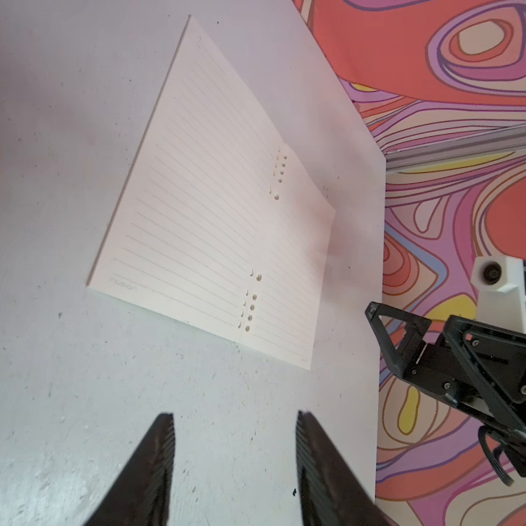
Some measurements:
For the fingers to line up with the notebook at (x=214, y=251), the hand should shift 1.5 cm left.
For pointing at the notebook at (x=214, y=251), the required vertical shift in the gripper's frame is down.
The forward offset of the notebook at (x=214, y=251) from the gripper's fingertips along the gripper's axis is 16.6 cm.
